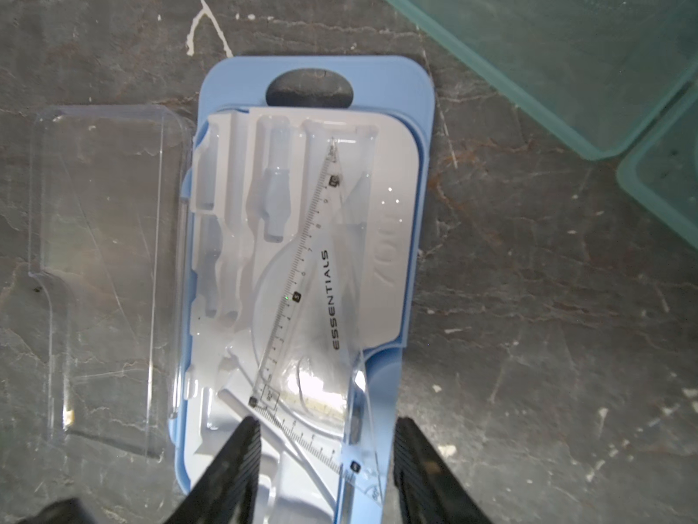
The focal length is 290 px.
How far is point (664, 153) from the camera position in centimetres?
11.8

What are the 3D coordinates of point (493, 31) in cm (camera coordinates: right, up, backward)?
(5.8, 8.7, -12.3)

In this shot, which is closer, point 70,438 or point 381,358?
point 381,358

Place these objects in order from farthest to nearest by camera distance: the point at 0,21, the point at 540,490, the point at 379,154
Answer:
the point at 0,21 → the point at 540,490 → the point at 379,154

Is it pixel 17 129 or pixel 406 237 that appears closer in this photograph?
pixel 406 237

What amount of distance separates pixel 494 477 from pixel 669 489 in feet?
0.213

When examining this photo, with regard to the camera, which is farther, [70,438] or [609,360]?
[70,438]

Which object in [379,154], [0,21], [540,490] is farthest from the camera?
[0,21]

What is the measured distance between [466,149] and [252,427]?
125mm

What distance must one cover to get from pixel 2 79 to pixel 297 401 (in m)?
0.237

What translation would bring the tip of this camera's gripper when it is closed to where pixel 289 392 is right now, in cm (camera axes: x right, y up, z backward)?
(-2.2, -0.3, -3.4)

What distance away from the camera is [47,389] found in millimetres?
168

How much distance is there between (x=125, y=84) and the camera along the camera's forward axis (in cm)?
14.6

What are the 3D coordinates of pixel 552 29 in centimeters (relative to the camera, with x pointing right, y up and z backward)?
(7.9, 8.5, -12.0)

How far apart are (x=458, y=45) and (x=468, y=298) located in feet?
0.323

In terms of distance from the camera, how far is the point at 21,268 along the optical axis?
0.164 m

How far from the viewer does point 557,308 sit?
0.418ft

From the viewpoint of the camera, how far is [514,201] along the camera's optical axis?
0.415ft

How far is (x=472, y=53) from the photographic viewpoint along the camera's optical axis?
124mm

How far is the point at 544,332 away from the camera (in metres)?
0.129

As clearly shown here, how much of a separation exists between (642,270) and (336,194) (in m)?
0.124

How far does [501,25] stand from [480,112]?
0.103ft

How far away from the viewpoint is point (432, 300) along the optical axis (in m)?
0.134

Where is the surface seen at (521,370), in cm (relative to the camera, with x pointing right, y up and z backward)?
(7.3, -4.4, -13.1)

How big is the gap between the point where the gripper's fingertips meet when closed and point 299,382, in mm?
36

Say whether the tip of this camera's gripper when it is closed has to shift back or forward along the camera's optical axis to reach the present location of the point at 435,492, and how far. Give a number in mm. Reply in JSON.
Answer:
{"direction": "back", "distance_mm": 27}

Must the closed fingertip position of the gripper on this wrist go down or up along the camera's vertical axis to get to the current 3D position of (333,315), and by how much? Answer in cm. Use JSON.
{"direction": "up", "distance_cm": 3.0}
